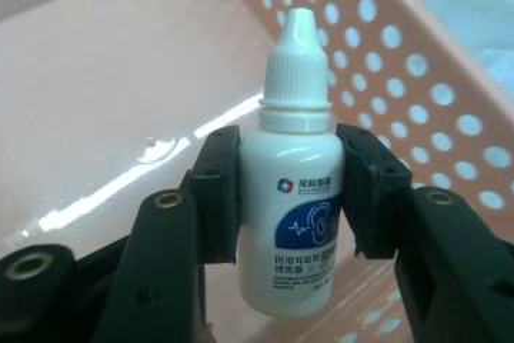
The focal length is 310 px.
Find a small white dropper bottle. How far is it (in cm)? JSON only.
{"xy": [293, 177], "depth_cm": 9.0}
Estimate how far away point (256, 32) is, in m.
0.193
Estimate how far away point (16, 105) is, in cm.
16.6
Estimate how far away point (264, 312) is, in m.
0.103
